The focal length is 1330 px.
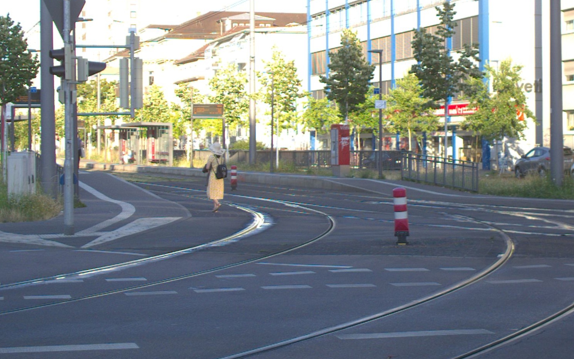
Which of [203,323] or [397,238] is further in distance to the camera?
[397,238]

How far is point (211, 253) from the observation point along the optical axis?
18.2 m

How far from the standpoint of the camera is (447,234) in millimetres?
21047

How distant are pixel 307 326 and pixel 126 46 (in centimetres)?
2565

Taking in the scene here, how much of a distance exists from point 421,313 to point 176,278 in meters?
4.02

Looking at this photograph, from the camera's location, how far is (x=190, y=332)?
10693 mm

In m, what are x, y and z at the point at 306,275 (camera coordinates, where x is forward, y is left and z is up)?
(15.10, -0.22, -1.09)

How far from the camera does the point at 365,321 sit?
37.4 ft

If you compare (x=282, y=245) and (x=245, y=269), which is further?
(x=282, y=245)

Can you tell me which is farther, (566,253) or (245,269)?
(566,253)

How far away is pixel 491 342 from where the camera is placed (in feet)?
33.5

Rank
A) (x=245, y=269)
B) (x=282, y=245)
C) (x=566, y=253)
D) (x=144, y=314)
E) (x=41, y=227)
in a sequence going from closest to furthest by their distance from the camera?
(x=144, y=314)
(x=245, y=269)
(x=566, y=253)
(x=282, y=245)
(x=41, y=227)

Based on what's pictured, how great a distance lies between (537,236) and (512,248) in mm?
2408

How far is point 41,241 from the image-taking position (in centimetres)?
2083

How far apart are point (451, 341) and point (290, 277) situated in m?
4.96

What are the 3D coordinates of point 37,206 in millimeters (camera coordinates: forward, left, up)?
(27778, 5225, -563)

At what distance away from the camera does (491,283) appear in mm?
14264

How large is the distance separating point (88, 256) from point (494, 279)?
599cm

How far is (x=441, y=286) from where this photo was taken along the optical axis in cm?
1395

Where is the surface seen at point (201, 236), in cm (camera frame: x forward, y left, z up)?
(2153, 139, -92)

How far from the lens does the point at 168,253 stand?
723 inches

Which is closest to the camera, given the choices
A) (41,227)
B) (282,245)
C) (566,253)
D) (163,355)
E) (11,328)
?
(163,355)

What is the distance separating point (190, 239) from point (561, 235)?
5.77 metres
